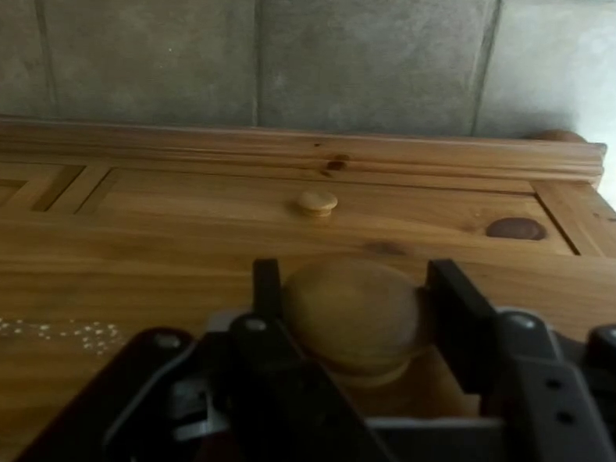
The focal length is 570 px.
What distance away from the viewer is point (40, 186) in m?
0.664

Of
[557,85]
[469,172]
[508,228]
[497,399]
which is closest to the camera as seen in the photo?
[497,399]

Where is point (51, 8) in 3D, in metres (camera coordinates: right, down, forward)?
(-0.356, -0.310, 0.759)

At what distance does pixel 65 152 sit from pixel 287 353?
72.2 centimetres

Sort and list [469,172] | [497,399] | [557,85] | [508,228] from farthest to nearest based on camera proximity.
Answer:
[557,85]
[469,172]
[508,228]
[497,399]

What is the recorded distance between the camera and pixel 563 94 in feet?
2.667

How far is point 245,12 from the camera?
29.88 inches

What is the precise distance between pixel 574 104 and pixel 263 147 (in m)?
0.431

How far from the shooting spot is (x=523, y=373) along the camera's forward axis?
104 millimetres

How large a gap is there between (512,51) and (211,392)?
77.6 cm

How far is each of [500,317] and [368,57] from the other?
0.703m

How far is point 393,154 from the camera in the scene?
30.08 inches

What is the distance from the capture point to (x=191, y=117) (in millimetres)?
833

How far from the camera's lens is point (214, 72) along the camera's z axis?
799mm

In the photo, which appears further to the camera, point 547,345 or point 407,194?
point 407,194

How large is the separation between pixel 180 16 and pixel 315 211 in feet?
1.157

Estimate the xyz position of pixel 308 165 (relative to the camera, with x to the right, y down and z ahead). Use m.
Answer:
(-0.001, -0.084, 0.739)

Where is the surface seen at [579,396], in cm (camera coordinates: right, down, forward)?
(4.4, 2.7, 9.9)

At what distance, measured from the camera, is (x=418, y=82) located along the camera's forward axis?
0.804m

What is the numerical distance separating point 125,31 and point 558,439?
0.807 meters

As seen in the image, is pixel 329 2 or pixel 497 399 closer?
pixel 497 399

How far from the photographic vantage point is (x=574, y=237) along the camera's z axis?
63.8 cm

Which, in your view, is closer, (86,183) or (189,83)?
(86,183)
